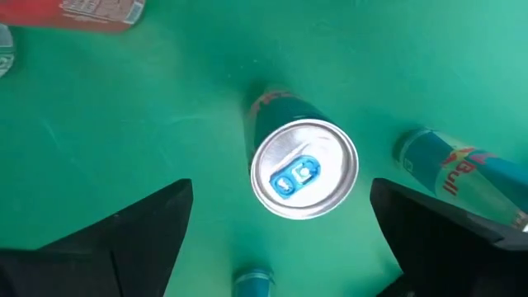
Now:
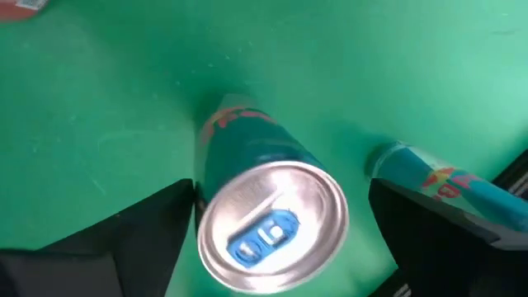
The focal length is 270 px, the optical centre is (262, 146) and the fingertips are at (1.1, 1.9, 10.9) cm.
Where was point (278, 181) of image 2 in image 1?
[306, 134]
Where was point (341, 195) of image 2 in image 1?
[353, 149]
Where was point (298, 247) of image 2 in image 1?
[321, 187]
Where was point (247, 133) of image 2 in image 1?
[285, 106]
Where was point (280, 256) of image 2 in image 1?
[307, 192]
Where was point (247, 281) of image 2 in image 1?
[284, 210]
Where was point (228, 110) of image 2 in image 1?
[270, 93]
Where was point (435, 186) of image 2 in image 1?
[454, 163]
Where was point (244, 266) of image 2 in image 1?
[282, 198]
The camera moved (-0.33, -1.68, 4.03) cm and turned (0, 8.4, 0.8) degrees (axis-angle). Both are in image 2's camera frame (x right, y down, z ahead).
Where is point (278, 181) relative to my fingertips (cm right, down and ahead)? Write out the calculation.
In image 1: (306, 134)
Lens distortion: small
Without the rotation = (306, 134) rotated by (0, -8.4, -0.8) degrees = (266, 134)
Parallax in y = 134 - 181 = -47 px
Pixels from centre = 134 - 146 = -12 px
Depth = (focal length × move down - pixels from centre × move ahead) / parallax = (270 × (-1.68) - (-12) × 4.03) / (-47) = (-453.6 - (-48.36)) / (-47) = -405.24 / (-47) = 8.6 cm
Right of the camera = (x - centre x) × depth / focal length = (278 - 262) × 8.6 / 270 = 0.5 cm
Down from the camera = (y - centre y) × depth / focal length = (181 - 146) × 8.6 / 270 = 1.1 cm
Offset = (right, down, depth) - fingertips = (0.5, 1.1, 8.6) - (1.1, 1.9, 10.9) = (-0.6, -0.8, -2.3) cm
If I closed now, would that point be between the fingertips? maybe
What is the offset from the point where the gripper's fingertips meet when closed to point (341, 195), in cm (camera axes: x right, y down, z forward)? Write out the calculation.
In image 1: (353, 149)
Lens distortion: small
Without the rotation = (353, 149) rotated by (0, -8.4, -0.8) degrees = (311, 148)
Parallax in y = 148 - 195 = -47 px
Pixels from centre = 148 - 146 = 2 px
Depth = (focal length × move down - pixels from centre × move ahead) / parallax = (270 × (-1.68) - 2 × 4.03) / (-47) = (-453.6 - 8.06) / (-47) = -461.66 / (-47) = 9.8 cm
Right of the camera = (x - centre x) × depth / focal length = (341 - 262) × 9.8 / 270 = 2.9 cm
Down from the camera = (y - centre y) × depth / focal length = (195 - 146) × 9.8 / 270 = 1.8 cm
Offset = (right, down, depth) - fingertips = (2.9, 1.8, 9.8) - (1.1, 1.9, 10.9) = (1.8, -0.1, -1.1) cm
If I closed now, would that point be between the fingertips? yes
